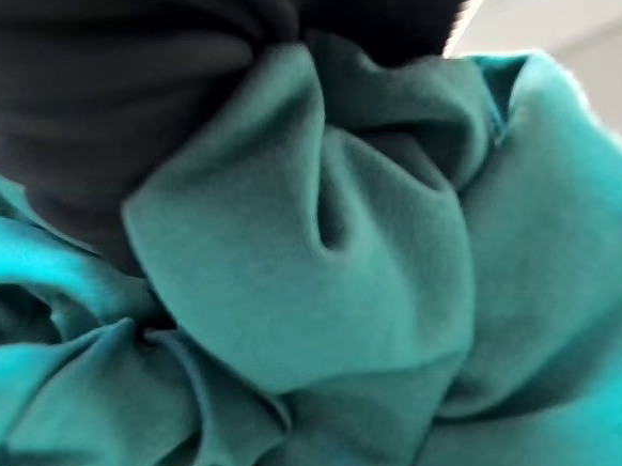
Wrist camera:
- the spot at pixel (73,465) camera range: 2.4 inches
- depth reading for the spot at pixel (613,368): 3.0 inches
- the spot at pixel (206,262) camera range: 2.5 inches
- distance from camera to the spot at pixel (580,334): 3.1 inches
